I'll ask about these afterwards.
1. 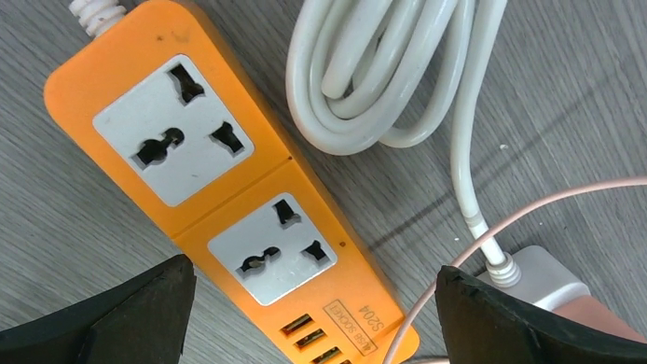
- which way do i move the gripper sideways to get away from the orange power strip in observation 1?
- right
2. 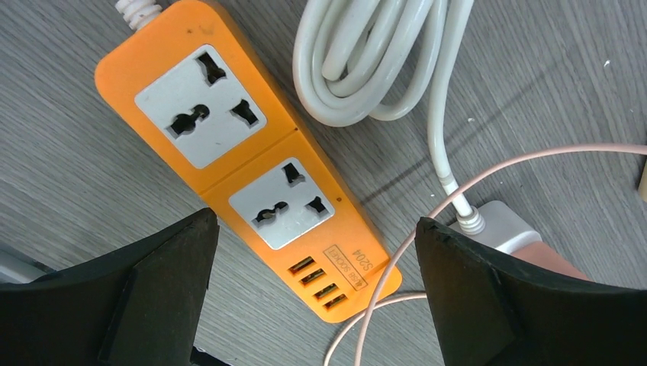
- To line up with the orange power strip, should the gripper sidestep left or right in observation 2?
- left
